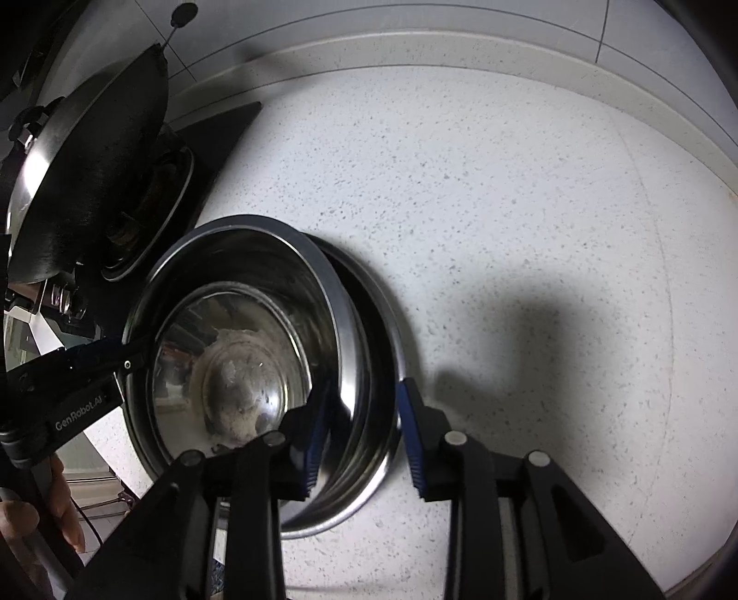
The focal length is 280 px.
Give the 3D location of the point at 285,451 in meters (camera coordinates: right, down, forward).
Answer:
(-0.024, 0.042, 0.074)

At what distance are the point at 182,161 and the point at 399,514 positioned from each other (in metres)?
0.413

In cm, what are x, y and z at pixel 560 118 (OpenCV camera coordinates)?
(19.7, -19.4, 18.6)

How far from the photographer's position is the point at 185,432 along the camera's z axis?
152mm

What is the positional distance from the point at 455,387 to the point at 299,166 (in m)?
0.213

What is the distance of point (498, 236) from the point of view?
0.170 meters

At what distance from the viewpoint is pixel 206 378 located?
0.167 metres

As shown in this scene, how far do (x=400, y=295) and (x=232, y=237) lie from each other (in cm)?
10.6

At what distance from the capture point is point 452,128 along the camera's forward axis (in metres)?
0.202

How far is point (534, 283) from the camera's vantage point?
6.19 inches

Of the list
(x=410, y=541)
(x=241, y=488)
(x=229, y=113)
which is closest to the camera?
(x=241, y=488)

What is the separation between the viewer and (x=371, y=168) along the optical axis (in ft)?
0.671

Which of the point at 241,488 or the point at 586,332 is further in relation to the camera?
the point at 586,332

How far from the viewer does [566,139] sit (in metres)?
0.179

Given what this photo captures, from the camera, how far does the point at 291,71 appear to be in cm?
27.3

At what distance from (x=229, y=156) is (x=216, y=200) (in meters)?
0.065

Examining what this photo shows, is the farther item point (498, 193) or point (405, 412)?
point (498, 193)

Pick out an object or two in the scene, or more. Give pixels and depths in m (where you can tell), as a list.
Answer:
- black wok [88, 185]
- raised backsplash ledge [461, 51]
- white speckled counter [508, 208]: 0.174 m
- shiny inner bowl [231, 365]: 0.168 m
